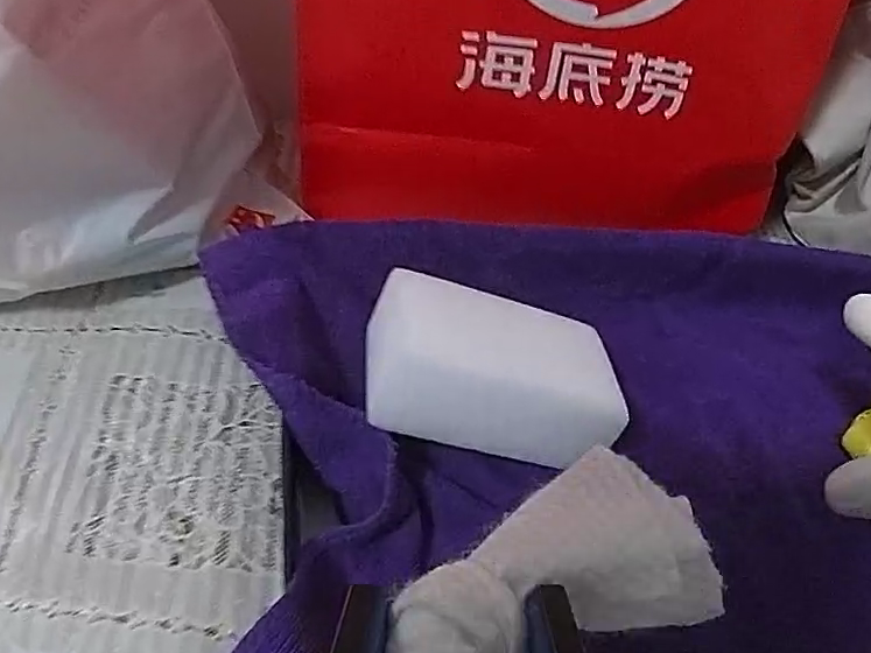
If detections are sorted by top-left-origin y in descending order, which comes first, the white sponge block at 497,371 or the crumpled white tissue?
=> the crumpled white tissue
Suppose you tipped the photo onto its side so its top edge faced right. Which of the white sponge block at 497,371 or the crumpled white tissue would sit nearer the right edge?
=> the white sponge block
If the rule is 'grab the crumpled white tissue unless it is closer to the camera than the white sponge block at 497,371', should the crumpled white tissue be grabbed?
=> no
